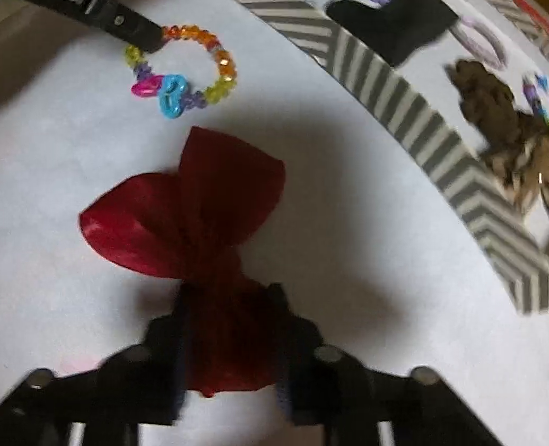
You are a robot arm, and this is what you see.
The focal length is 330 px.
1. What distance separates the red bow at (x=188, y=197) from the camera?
I'd say 12.3cm.
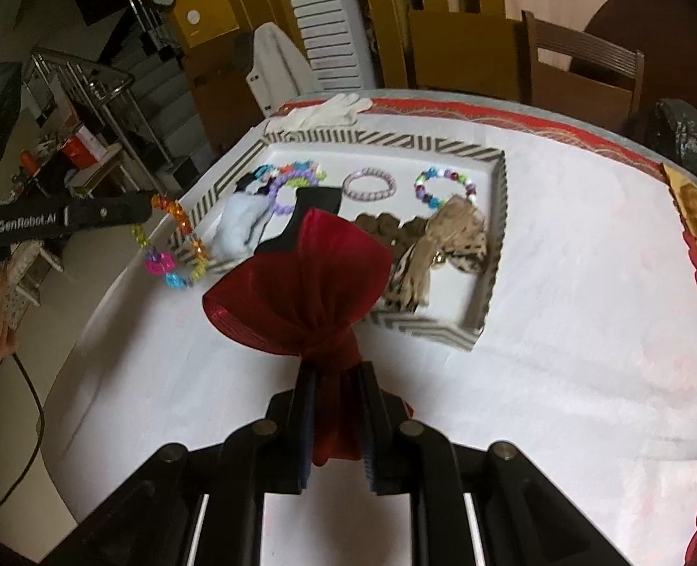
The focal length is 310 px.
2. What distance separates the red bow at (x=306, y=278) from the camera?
I'd say 12.0cm.
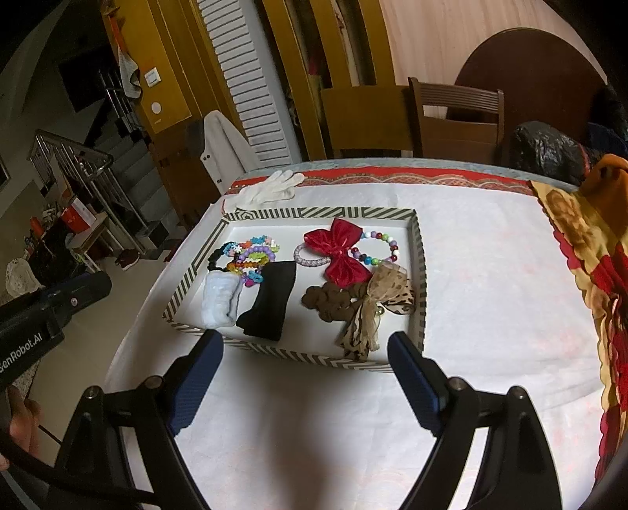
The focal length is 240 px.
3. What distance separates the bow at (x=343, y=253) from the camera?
I'd say 31.5cm.
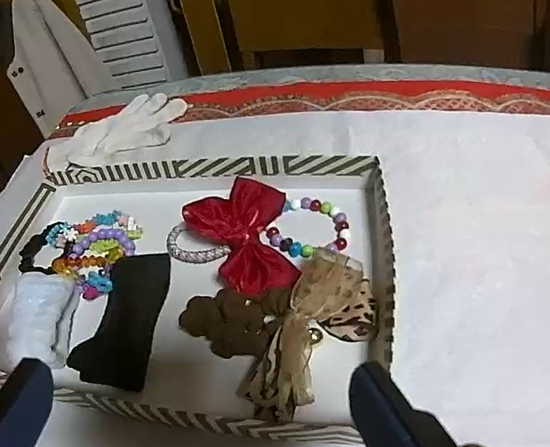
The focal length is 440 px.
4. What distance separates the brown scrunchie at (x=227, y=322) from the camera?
I'd say 28.2cm.
